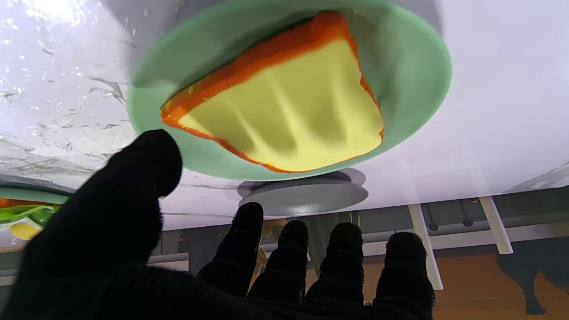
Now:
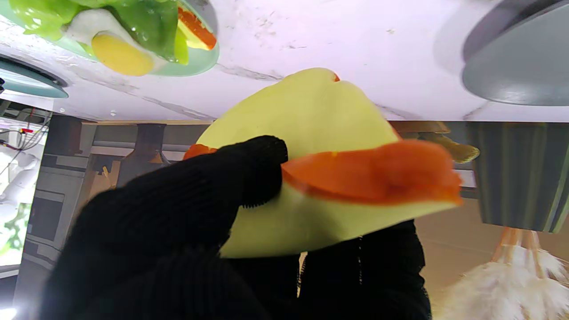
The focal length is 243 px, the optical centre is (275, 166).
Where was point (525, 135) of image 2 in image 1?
[328, 222]
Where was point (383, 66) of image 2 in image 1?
[214, 205]
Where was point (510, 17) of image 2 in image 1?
[248, 191]
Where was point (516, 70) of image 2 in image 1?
[270, 207]
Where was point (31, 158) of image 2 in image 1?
out of view
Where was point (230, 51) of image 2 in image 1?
hidden
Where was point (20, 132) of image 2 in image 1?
out of view
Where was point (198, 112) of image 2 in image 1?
hidden
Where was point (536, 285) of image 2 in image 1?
out of view
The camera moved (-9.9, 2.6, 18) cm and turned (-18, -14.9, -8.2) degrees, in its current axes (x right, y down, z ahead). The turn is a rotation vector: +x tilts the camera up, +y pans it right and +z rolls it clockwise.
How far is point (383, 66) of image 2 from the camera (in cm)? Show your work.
In image 1: (214, 205)
Lens distortion: small
Without the rotation = (214, 205) rotated by (18, 14.9, 8.2) degrees = (279, 123)
Disparity in x = 279 − 383 = -104 px
Pixels from centre = 279 − 275 = 4 px
Depth = (focal length × move right − pixels from centre × move ahead) ÷ disparity = (243 × (-9.9) − 4 × 18) ÷ (-104) = (-2405.7 − 72) ÷ (-104) = -2477.7 ÷ (-104) = 23.8 cm
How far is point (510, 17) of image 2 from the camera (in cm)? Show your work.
In image 1: (248, 191)
Lens distortion: too large to triangulate
Depth by eye ≈ 15.4 cm
